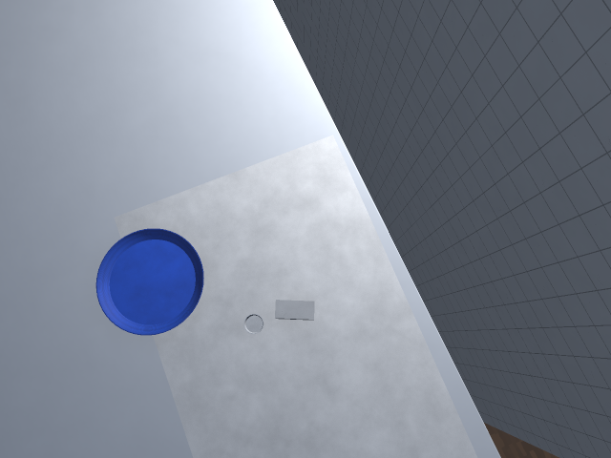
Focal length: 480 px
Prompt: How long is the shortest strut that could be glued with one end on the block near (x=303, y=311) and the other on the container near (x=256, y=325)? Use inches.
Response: 0.8

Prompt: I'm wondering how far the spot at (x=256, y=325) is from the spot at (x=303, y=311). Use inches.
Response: 3.5

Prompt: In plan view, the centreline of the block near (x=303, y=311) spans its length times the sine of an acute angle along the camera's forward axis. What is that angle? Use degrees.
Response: 2

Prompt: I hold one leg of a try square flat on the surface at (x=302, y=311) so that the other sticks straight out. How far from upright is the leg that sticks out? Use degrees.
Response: 0

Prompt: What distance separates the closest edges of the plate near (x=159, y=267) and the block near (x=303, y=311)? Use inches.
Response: 5.1

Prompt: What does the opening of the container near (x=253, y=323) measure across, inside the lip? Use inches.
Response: 1.3

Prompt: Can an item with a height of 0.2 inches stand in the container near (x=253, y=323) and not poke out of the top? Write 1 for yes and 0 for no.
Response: 1

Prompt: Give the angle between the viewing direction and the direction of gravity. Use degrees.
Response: 13

